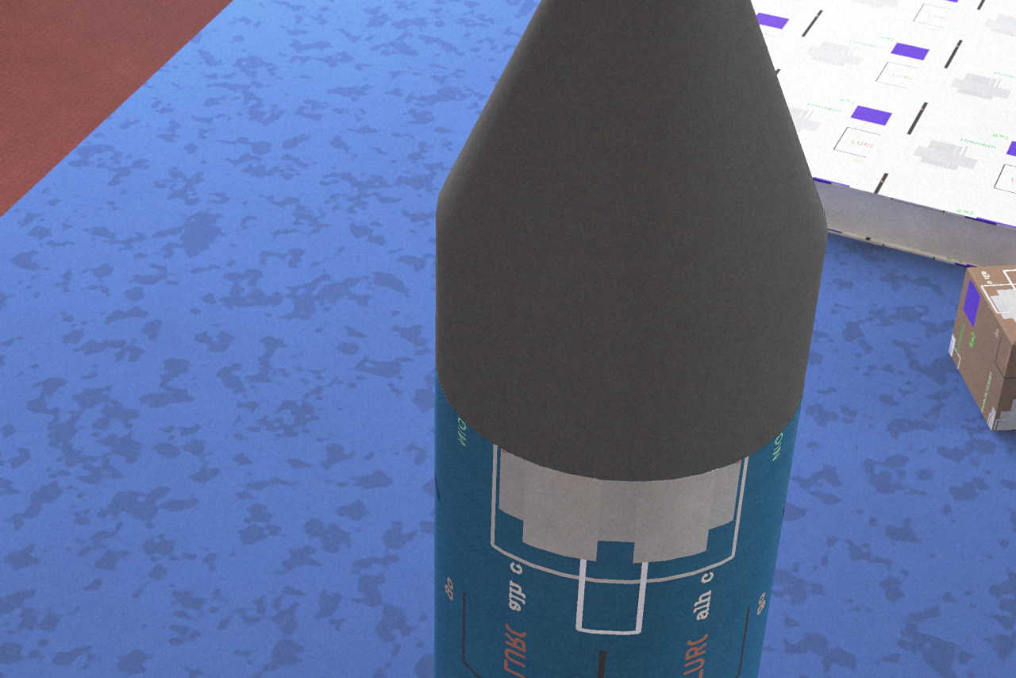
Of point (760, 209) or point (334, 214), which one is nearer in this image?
point (760, 209)

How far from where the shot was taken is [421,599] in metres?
0.520

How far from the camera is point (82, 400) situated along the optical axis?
0.590m

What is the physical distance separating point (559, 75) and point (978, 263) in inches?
15.54

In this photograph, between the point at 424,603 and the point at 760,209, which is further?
the point at 424,603

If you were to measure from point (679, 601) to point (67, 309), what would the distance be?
1.115 ft

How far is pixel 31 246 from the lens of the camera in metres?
0.663

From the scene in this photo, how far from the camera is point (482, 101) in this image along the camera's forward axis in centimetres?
76.2

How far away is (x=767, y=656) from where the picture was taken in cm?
50.5

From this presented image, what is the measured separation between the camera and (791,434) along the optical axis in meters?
0.357

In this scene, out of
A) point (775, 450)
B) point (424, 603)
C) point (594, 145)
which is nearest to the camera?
point (594, 145)

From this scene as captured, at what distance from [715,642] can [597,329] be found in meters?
0.090

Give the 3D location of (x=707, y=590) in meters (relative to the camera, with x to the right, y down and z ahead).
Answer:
(0.040, 0.051, 0.359)

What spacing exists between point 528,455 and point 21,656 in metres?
0.222

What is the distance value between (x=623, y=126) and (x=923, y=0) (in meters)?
0.537

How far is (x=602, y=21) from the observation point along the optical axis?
0.305 metres

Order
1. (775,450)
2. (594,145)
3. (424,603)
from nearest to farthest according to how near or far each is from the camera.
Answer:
(594,145)
(775,450)
(424,603)

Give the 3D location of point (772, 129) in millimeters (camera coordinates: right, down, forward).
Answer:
(48, -38, 319)

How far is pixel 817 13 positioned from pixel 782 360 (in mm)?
486

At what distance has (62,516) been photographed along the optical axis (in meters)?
0.544

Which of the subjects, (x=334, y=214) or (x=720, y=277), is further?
(x=334, y=214)

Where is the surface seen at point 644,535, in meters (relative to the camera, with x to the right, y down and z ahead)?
(0.026, 0.038, 0.344)

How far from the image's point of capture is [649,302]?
1.029 feet
